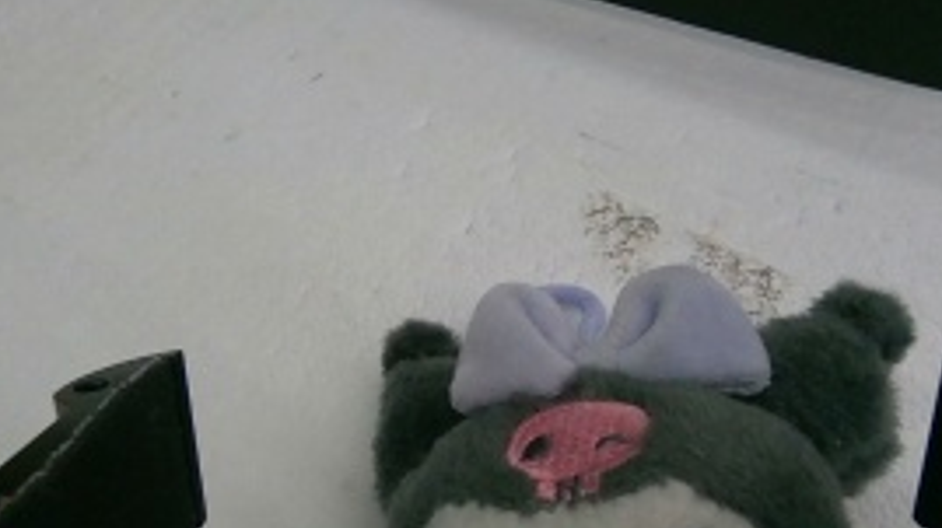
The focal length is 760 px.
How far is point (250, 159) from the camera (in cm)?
21.0
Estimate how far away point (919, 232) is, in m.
0.173
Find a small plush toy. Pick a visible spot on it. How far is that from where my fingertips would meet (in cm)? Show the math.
Where the fingertips would meet: pixel (535, 393), depth ≈ 11.2 cm
Small plush toy: pixel (625, 522), depth ≈ 8.5 cm
Forward = object depth − fingertip depth = 8.5 − 11.2 = -2.7 cm
Right of the fingertips ≈ 0.8 cm
Down from the fingertips ≈ 1.3 cm
Distance = √(forward² + right² + down²) = √((-2.7)² + 0.8² + 1.3²) = 3.1 cm
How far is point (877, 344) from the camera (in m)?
0.122
